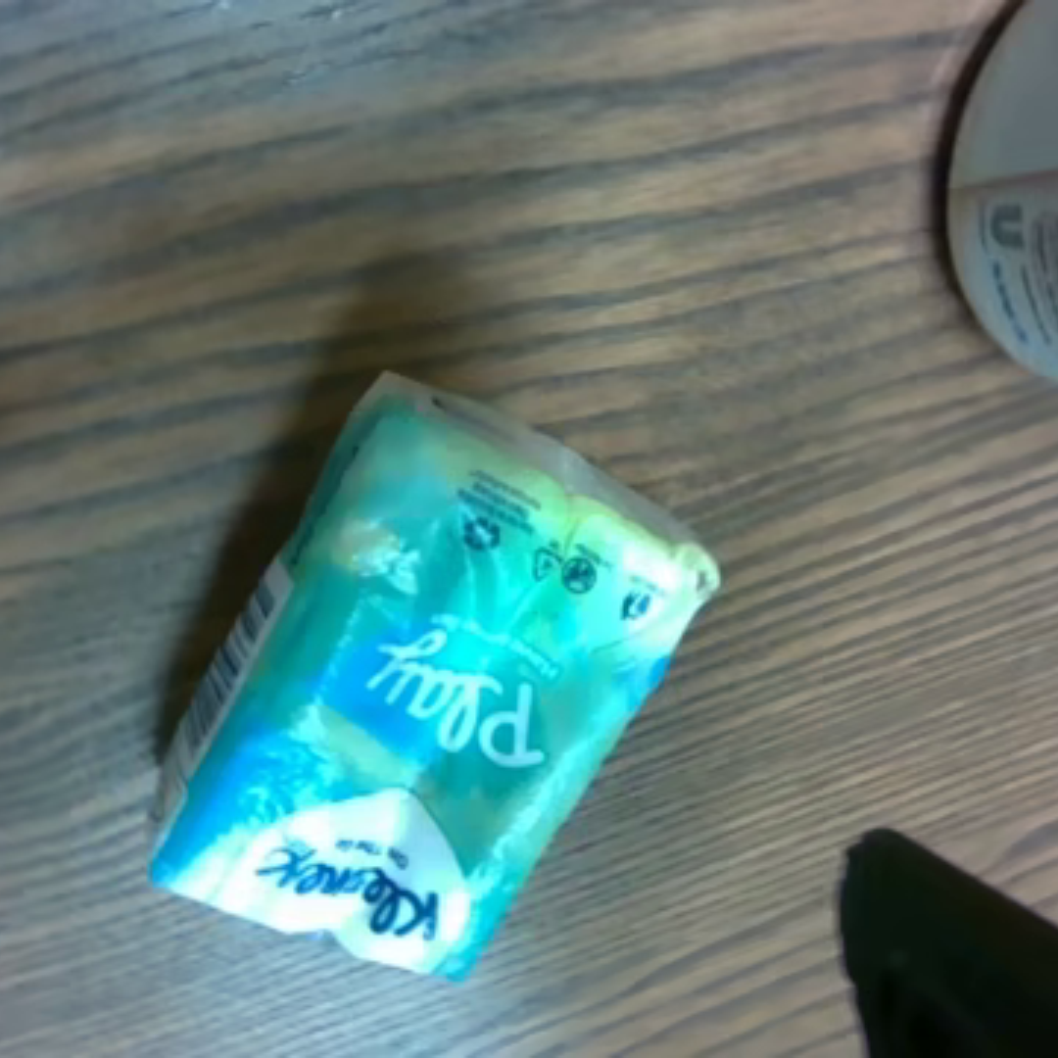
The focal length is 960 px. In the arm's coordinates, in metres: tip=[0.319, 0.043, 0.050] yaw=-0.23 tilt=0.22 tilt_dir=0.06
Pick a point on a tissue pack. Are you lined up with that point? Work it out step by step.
Tissue pack: at (433, 692)
Going straight down, the gripper lands at: (401, 755)
Gap right in the image ≈ 0.003 m
Gap up in the image ≈ 0.008 m
Image right, in the arm's axes = (cos(yaw), sin(yaw)) = (cos(-0.23), sin(-0.23)) = (0.974, -0.228)
Image up, in the arm's axes = (-sin(yaw), cos(yaw)) = (0.228, 0.974)
Move = gap right × image right + gap up × image up = 0.003 × (0.974, -0.228) + 0.008 × (0.228, 0.974) = (0.005, 0.007) m
Goal = tip + move = (0.319, 0.043) + (0.005, 0.007) = (0.324, 0.050) m
Distance to move = √(0.005² + 0.007²) = 0.009 m
Lined up (within 0.02 m)? 0.009 < 0.02, so yes
